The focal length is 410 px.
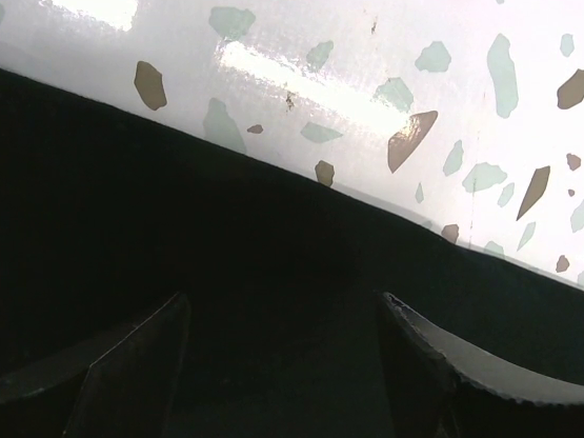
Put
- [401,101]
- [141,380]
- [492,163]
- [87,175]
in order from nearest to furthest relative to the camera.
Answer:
1. [141,380]
2. [87,175]
3. [401,101]
4. [492,163]

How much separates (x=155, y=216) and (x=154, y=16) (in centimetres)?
6.0

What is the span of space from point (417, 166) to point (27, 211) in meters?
0.135

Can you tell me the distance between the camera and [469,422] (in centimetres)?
6.7

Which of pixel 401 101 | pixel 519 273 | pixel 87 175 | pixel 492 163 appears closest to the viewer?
pixel 87 175

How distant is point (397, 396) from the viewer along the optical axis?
0.116m

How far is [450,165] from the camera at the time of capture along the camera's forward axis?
166 mm

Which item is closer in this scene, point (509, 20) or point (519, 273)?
point (509, 20)

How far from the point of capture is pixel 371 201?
16.1 cm

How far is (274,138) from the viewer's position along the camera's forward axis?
0.141m

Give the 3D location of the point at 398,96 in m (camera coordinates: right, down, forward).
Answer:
(0.039, -0.044, 0.149)

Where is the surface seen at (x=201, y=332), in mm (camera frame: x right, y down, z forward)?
(-34, 43, 155)

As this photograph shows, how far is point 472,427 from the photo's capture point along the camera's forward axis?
0.066 metres

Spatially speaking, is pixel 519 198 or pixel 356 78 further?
pixel 519 198

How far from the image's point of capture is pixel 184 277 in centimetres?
14.6

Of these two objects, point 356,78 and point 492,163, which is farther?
point 492,163

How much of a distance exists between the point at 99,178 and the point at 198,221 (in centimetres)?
3.3

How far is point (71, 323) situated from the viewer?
137mm

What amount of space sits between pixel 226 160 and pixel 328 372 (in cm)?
10.6

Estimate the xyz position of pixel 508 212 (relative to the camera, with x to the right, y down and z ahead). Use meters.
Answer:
(0.099, -0.003, 0.183)

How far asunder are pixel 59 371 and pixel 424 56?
0.144m

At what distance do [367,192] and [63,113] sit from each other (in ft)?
0.343

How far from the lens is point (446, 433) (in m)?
0.078
